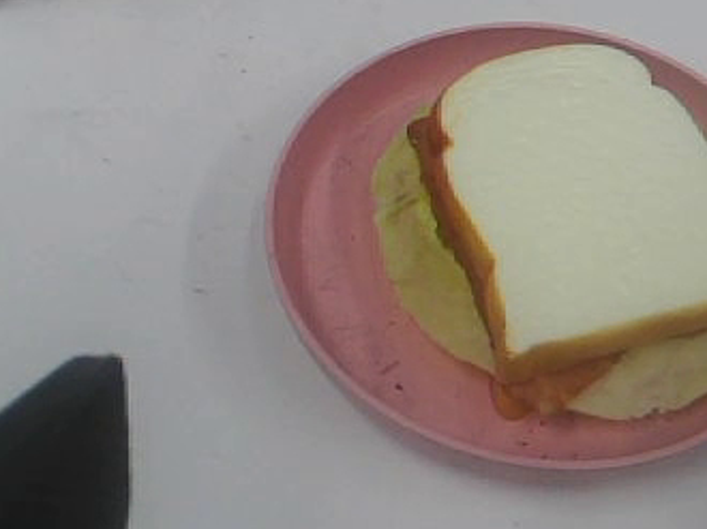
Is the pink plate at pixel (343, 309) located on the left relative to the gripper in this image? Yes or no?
yes
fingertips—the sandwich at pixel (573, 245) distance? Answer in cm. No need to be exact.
25 cm
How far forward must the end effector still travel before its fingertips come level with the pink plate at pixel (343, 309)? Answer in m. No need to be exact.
0.25 m
